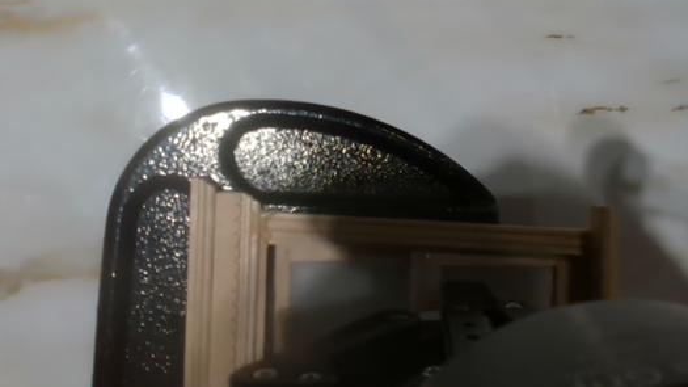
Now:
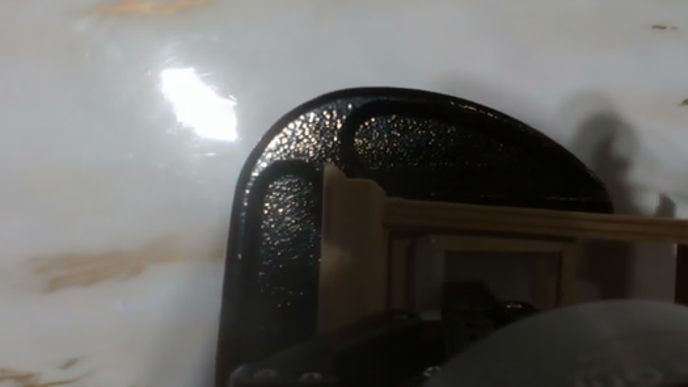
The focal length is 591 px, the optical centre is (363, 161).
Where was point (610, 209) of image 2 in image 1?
[495, 219]
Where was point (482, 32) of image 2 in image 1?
[373, 44]
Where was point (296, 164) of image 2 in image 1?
[173, 179]
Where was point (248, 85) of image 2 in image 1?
[129, 100]
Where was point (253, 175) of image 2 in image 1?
[128, 191]
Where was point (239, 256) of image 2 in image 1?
[113, 274]
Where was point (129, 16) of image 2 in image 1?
[4, 32]
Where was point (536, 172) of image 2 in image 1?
[423, 183]
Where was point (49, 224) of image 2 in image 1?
out of view
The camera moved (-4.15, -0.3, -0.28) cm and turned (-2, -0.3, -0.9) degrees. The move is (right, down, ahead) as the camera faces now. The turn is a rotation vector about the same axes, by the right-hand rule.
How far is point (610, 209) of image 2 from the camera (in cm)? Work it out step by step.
Same point in image 1: (495, 219)
Lens distortion: small
Without the rotation = (495, 219) rotated by (2, 0.3, 0.9) degrees = (497, 200)
Disparity in x = 497 − 610 = -113 px
Pixels from centre = 497 − 363 = 134 px
Depth = (focal length × move right − pixels from centre × move ahead) / disparity = (591 × (-4.15) − 134 × (-0.28)) / (-113) = (-2452.65 − (-37.52)) / (-113) = -2415.13 / (-113) = 21.4 cm
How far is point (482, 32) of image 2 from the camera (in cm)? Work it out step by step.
Same point in image 1: (373, 44)
Lens distortion: small
Without the rotation = (373, 44) rotated by (2, 0.3, 0.9) degrees = (378, 23)
Disparity in x = 378 − 482 = -104 px
Pixels from centre = 378 − 363 = 15 px
Depth = (focal length × move right − pixels from centre × move ahead) / disparity = (591 × (-4.15) − 15 × (-0.28)) / (-104) = (-2452.65 − (-4.2)) / (-104) = -2448.45 / (-104) = 23.5 cm
